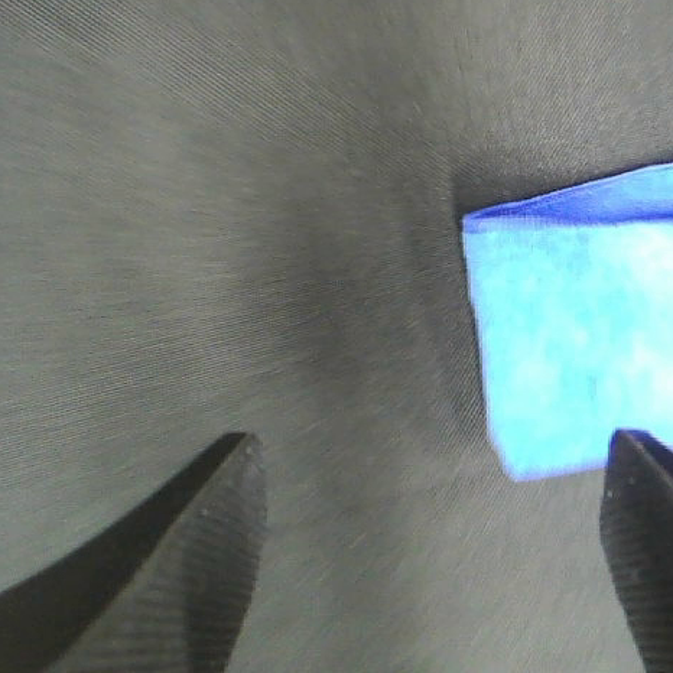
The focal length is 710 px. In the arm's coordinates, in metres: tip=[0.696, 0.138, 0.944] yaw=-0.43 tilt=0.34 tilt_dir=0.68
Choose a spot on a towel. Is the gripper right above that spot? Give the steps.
Towel: pixel (665, 301)
Going straight down, the gripper lands at: (353, 331)
Error right in the picture ≈ 0.130 m
Error up in the picture ≈ 0.019 m
Picture right, in the arm's axes = (cos(yaw), sin(yaw)) = (cos(-0.43), sin(-0.43)) = (0.909, -0.417)
Picture up, in the arm's axes = (-sin(yaw), cos(yaw)) = (0.417, 0.909)
Move = error right × picture right + error up × picture up = 0.130 × (0.909, -0.417) + 0.019 × (0.417, 0.909) = (0.126, -0.037) m
New position = tip + move = (0.696, 0.138) + (0.126, -0.037) = (0.822, 0.101) m
Length of the move = √(0.126² + (-0.037)²) = 0.131 m
Lined up (within 0.02 m)? 0.131 ≥ 0.02, so no
